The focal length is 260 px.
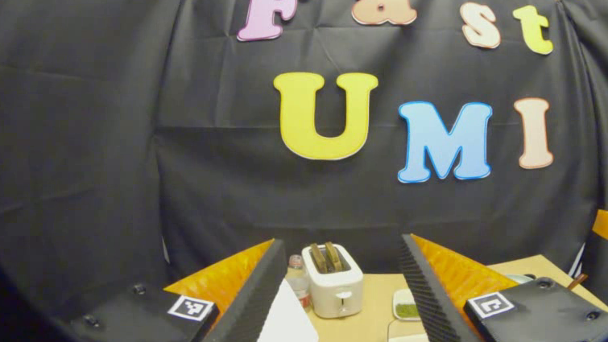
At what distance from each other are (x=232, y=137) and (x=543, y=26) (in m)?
1.560

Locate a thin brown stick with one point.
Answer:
[578, 280]

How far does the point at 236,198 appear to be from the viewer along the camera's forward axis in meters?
0.998

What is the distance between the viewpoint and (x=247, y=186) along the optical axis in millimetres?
985

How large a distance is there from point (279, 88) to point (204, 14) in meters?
0.616

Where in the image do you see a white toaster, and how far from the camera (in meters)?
(332,281), 0.613 meters

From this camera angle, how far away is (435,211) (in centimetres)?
87.2

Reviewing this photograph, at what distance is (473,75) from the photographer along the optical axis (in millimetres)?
755

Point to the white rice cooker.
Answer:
(287, 339)

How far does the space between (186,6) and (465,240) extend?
176.0cm

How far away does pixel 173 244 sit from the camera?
107.9 centimetres

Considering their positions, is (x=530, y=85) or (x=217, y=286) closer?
(x=217, y=286)

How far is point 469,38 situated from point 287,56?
756 mm

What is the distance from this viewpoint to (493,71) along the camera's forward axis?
0.728m

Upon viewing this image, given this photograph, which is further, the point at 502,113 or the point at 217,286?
the point at 502,113

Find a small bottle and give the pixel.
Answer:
[299, 279]

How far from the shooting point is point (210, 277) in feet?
0.368

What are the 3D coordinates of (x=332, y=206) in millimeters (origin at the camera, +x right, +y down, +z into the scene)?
(101, 152, 946)

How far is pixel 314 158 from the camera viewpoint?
0.933 metres

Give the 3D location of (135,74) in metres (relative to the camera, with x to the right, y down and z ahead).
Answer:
(-0.717, -0.402, 0.823)
